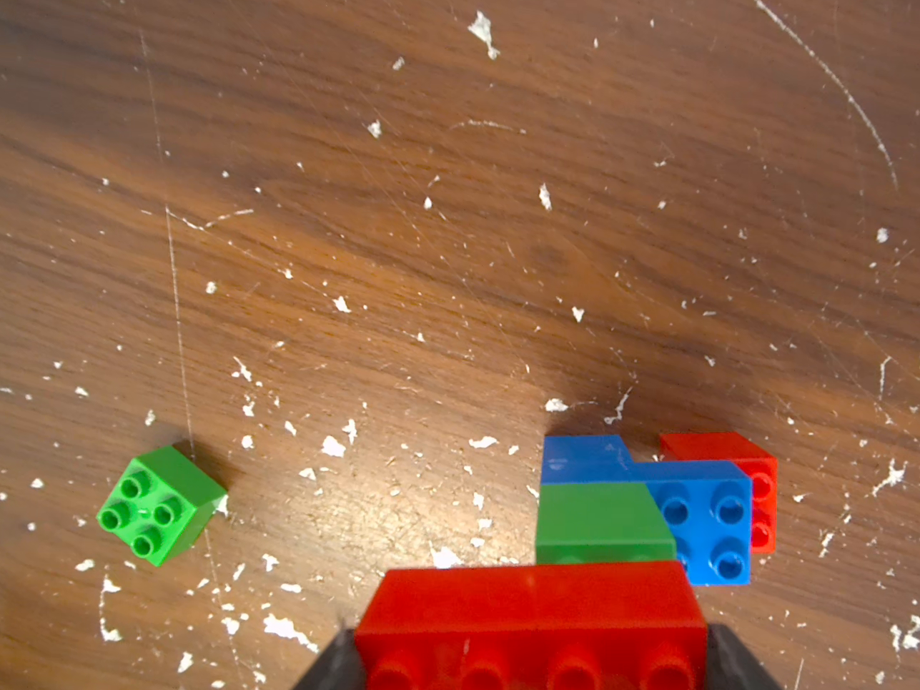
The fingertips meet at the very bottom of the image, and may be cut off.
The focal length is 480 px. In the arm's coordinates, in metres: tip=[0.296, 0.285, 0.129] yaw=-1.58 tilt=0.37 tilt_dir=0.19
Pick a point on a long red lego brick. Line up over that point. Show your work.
Long red lego brick: at (532, 670)
Where the gripper would land: (522, 660)
Error right in the picture ≈ 0.003 m
Error up in the picture ≈ 0.006 m (measured parallel to the ground, though from here the point appears below the landing spot)
Picture right, in the arm's axes = (cos(yaw), sin(yaw)) = (cos(-1.58), sin(-1.58)) = (-0.009, -1.000)
Picture up, in the arm's axes = (-sin(yaw), cos(yaw)) = (1.000, -0.009)
Move = error right * picture right + error up * picture up = 0.003 * (-0.009, -1.000) + 0.006 * (1.000, -0.009) = (0.006, -0.003) m
New position = tip + move = (0.296, 0.285) + (0.006, -0.003) = (0.302, 0.282) m
Distance to move = sqrt(0.006^2 + (-0.003)^2) = 0.007 m
Lined up before the move (within 0.02 m)? 0.007 < 0.02, so yes
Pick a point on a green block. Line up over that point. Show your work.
Green block: at (160, 505)
Where the gripper would land: (522, 660)
Error right in the picture ≈ -0.151 m
Error up in the picture ≈ -0.005 m (measured parallel to the ground, though from here the point appears above the landing spot)
Picture right, in the arm's axes = (cos(yaw), sin(yaw)) = (cos(-1.58), sin(-1.58)) = (-0.009, -1.000)
Picture up, in the arm's axes = (-sin(yaw), cos(yaw)) = (1.000, -0.009)
Move = error right * picture right + error up * picture up = -0.151 * (-0.009, -1.000) + (-0.005) * (1.000, -0.009) = (-0.004, 0.151) m
New position = tip + move = (0.296, 0.285) + (-0.004, 0.151) = (0.292, 0.436) m
Distance to move = sqrt((-0.004)^2 + 0.151^2) = 0.151 m
Lined up before the move (within 0.02 m)? 0.151 >= 0.02, so no
